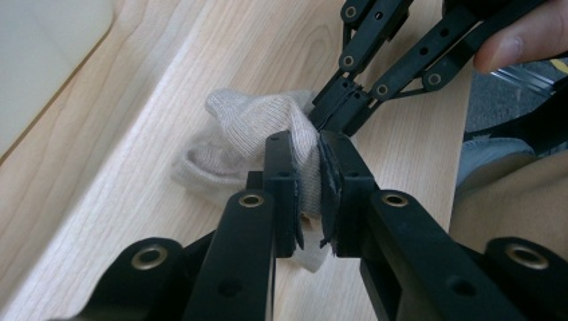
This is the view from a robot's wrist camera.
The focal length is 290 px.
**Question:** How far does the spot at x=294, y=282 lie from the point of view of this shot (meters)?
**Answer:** The camera is 0.15m from the spot at x=294, y=282.

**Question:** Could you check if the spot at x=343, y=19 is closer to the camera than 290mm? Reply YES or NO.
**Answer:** YES

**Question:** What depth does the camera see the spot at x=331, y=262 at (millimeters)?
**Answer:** Depth: 158mm.

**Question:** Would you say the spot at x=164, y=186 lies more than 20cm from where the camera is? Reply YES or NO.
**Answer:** NO

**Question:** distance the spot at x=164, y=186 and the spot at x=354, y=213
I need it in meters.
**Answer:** They're about 0.11m apart.

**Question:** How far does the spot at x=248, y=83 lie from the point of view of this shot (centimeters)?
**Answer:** Somewhere near 18cm.

